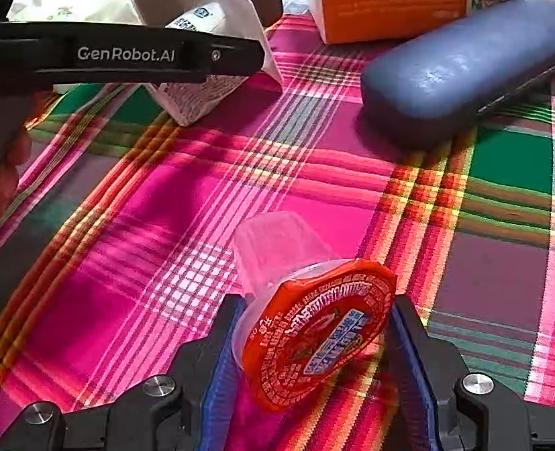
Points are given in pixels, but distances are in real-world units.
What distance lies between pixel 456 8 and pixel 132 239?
0.692 feet

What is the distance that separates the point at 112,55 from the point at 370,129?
0.386 feet

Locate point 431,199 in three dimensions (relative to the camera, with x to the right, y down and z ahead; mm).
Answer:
(59, -10, 150)

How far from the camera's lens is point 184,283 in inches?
6.01

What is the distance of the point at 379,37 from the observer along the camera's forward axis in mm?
213

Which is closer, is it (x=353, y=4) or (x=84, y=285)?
(x=84, y=285)

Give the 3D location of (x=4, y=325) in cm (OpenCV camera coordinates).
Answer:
(-12.7, 4.8, 15.8)

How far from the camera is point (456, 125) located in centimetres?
15.9

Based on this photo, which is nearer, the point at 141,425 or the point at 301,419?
the point at 141,425

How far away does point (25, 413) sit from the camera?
0.219 ft

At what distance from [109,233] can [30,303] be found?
5.1 centimetres

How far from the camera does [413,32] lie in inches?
8.28

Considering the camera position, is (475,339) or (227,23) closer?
(475,339)

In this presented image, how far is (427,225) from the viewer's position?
0.471 ft

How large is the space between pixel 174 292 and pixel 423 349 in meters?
0.096

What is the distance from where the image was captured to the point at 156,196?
0.184 m

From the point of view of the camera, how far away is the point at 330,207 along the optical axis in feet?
0.521

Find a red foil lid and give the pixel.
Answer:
[321,337]
